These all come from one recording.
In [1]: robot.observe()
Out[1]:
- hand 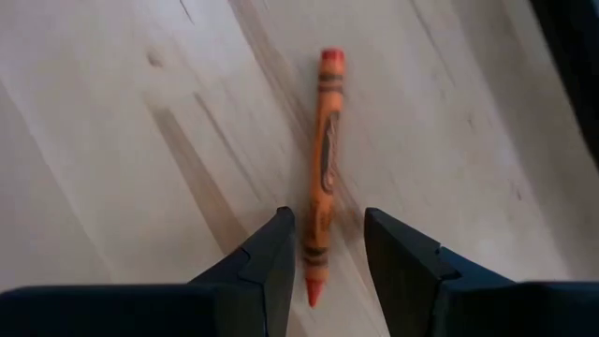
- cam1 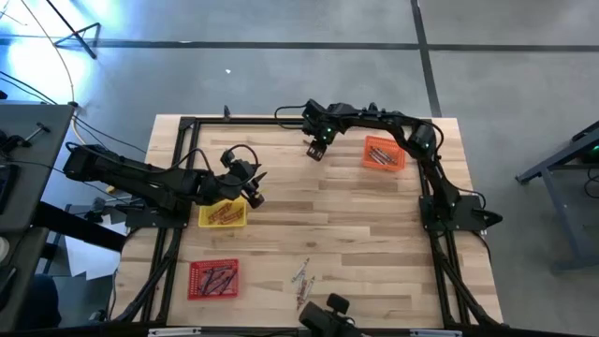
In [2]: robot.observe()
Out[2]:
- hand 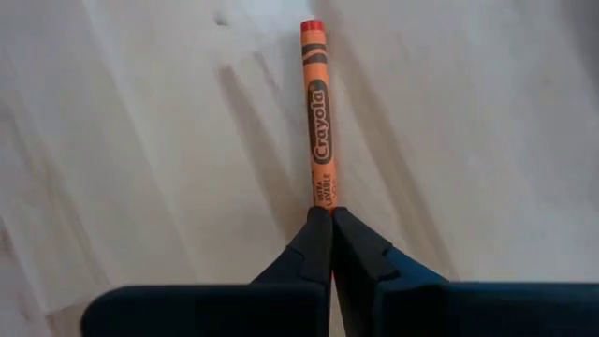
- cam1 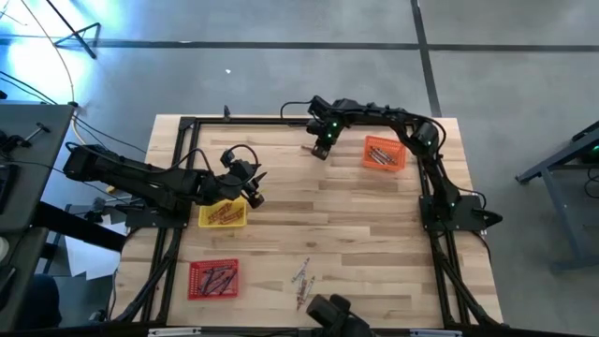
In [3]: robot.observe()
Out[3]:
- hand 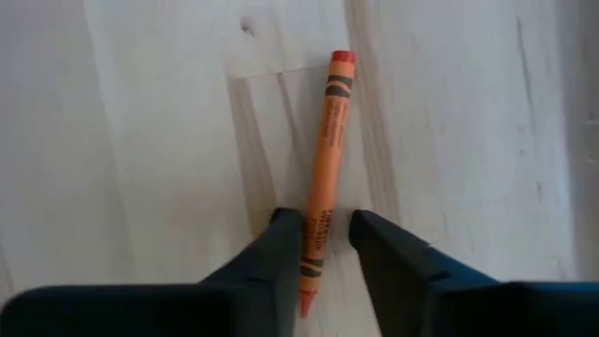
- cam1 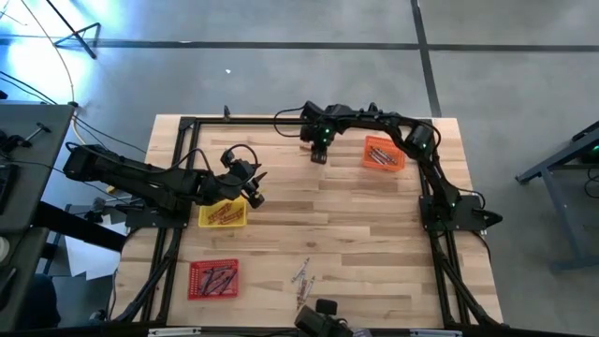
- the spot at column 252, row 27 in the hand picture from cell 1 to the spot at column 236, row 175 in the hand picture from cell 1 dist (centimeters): 5.4
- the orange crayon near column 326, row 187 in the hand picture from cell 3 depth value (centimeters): 7.8
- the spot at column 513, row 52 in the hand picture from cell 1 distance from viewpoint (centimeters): 11.0
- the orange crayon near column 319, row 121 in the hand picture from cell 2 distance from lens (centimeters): 10.5
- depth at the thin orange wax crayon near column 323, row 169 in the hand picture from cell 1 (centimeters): 10.7
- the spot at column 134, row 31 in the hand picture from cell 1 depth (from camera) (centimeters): 10.9
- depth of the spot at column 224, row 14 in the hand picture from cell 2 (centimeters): 11.6
